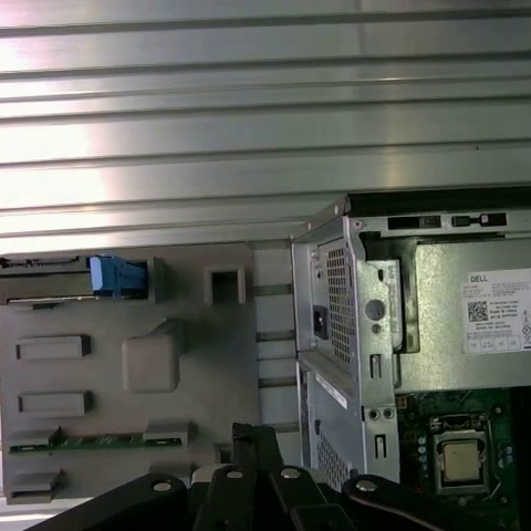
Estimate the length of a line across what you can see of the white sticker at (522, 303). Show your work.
True size: about 4.1 cm
Opposite edges: (521, 270), (525, 348)
Apparent size = sqrt((525 - 521)^2 + (348 - 270)^2) = 78 px
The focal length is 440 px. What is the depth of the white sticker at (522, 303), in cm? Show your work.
Distance = focal length * true size / apparent size = 440 * 4.1 / 78 = 23.1 cm
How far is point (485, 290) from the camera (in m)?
0.224
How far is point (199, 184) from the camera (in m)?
0.382
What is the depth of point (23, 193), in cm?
37.7
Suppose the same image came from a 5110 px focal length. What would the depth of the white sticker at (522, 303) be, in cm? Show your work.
Distance = focal length * true size / apparent size = 5110 * 4.1 / 78 = 268.6 cm
